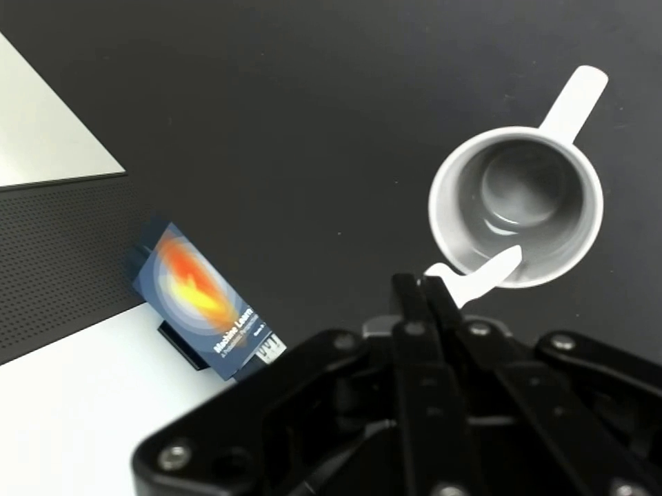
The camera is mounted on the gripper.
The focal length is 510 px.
**Question:** distance camera the spot at (174, 140)
Use meters.
**Answer:** 0.502

**Question:** distance camera the spot at (425, 357)
Use meters.
**Answer:** 0.114

**Question:** distance camera the spot at (425, 231)
Use meters.
**Answer:** 0.423

